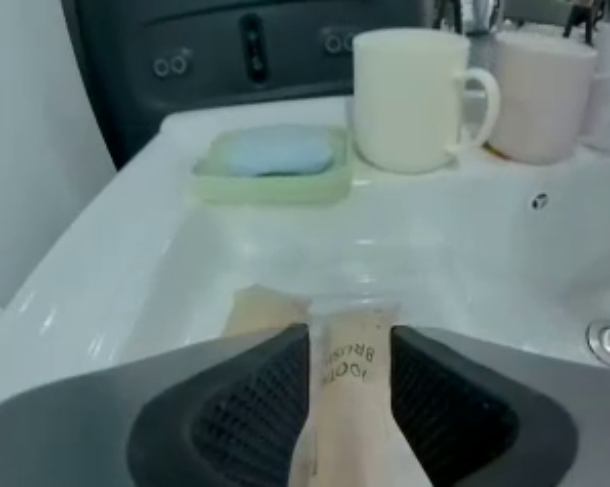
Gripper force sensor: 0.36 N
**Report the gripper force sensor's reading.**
0.36 N

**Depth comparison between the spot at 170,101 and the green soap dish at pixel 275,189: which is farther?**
The spot at 170,101

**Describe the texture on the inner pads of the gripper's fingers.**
a crosshatched grid texture

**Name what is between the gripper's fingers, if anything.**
a beige packet with printed lettering

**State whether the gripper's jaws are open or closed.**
partly open

